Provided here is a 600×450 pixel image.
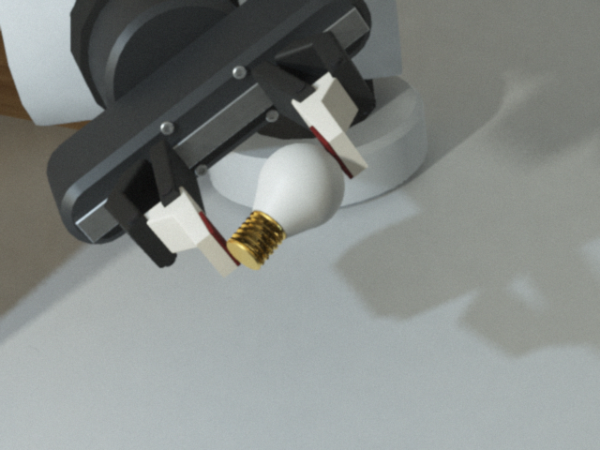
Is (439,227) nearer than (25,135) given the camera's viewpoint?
Yes

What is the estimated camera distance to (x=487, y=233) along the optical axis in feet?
2.232

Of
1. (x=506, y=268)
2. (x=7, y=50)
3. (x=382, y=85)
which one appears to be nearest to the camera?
(x=7, y=50)

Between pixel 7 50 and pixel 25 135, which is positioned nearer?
pixel 7 50

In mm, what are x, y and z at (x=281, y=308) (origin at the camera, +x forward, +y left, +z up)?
(646, 9, -42)

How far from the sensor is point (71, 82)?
0.599m

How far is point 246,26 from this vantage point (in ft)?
1.639

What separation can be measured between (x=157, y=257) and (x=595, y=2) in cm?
57.8

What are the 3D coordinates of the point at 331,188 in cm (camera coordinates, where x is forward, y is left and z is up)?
(40.7, -1.0, 1.1)

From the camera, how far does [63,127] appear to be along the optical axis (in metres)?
0.874

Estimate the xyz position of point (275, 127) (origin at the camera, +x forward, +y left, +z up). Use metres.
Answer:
(0.731, 0.014, 0.055)

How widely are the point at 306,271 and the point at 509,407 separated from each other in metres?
0.156

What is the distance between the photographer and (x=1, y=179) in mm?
819

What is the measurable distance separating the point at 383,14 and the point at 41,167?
266mm

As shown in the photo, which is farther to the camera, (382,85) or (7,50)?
(382,85)

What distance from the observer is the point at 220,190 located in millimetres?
750

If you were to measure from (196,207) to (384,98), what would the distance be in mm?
340

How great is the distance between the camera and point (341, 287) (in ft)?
2.150

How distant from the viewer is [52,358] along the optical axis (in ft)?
2.088

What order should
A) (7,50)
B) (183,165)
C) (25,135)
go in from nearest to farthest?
(183,165), (7,50), (25,135)

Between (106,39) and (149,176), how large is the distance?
80mm

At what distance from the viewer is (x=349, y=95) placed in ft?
1.464

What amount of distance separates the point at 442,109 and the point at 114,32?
338 millimetres
